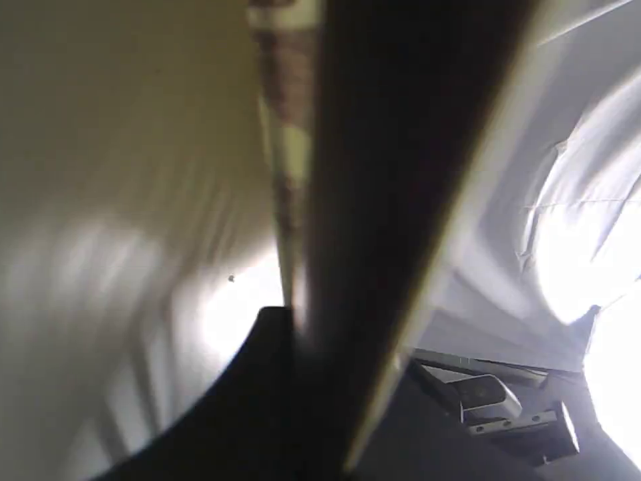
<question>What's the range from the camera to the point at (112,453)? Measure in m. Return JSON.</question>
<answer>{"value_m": 0.183}</answer>
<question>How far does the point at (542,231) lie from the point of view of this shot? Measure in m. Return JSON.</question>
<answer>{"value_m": 2.148}</answer>
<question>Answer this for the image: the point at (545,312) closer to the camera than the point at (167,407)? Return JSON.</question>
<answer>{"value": false}</answer>
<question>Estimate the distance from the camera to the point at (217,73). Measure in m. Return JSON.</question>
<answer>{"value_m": 0.214}</answer>
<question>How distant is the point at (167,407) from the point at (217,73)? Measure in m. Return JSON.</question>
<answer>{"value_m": 0.122}</answer>
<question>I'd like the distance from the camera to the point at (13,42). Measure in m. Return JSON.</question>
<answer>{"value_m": 0.112}</answer>
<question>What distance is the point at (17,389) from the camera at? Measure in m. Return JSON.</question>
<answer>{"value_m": 0.131}</answer>
